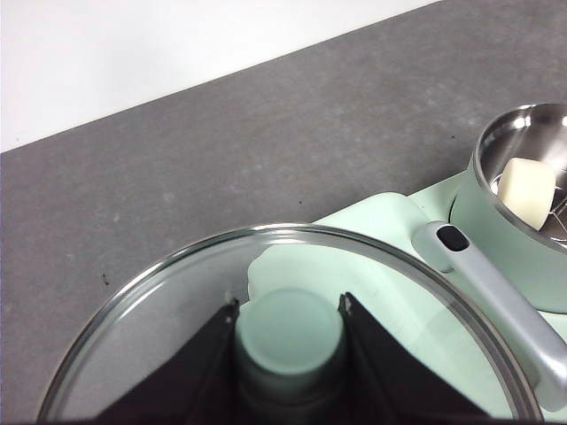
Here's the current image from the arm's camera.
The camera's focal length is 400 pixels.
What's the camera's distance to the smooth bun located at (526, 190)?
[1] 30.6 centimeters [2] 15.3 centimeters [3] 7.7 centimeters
1
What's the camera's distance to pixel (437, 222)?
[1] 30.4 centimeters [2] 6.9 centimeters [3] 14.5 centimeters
1
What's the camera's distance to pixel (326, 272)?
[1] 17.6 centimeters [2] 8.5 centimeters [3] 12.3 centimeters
1
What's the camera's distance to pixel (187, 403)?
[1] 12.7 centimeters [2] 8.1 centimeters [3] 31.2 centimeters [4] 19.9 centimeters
2
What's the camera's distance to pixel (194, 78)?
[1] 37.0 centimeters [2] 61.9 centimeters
2
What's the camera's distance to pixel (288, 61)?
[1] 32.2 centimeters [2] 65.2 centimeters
2
